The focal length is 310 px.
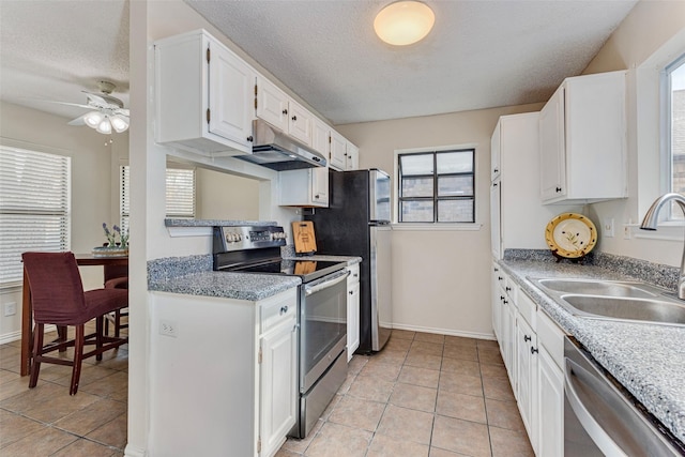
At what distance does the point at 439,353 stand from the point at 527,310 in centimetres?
160

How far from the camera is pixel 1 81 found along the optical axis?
2809mm

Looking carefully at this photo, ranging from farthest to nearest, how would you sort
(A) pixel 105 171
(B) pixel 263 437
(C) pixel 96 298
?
1. (A) pixel 105 171
2. (C) pixel 96 298
3. (B) pixel 263 437

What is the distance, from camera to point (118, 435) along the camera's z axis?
183 centimetres

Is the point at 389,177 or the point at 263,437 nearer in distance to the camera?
the point at 263,437

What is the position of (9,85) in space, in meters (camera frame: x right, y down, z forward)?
(-3.13, -1.34, 2.88)

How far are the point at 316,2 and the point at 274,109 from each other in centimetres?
69

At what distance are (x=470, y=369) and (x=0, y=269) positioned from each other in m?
4.81

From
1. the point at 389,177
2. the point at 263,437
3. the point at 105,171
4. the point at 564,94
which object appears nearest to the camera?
the point at 263,437

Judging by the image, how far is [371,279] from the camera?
293 centimetres

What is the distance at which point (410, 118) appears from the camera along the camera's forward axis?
12.2 ft

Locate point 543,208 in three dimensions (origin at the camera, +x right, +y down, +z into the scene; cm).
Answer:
(167, -17, 257)

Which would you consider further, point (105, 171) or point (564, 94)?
point (105, 171)

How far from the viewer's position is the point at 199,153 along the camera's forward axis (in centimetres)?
187

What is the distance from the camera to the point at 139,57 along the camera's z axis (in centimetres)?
162

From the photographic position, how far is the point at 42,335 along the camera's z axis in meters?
2.41

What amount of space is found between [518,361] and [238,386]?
1617 mm

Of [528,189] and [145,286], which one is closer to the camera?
[145,286]

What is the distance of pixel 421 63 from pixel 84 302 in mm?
3253

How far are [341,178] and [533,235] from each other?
70.0 inches

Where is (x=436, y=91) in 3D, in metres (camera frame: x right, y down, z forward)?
(0.92, -1.35, 3.02)

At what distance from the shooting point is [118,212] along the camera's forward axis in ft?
14.0

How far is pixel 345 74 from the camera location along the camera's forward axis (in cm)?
269
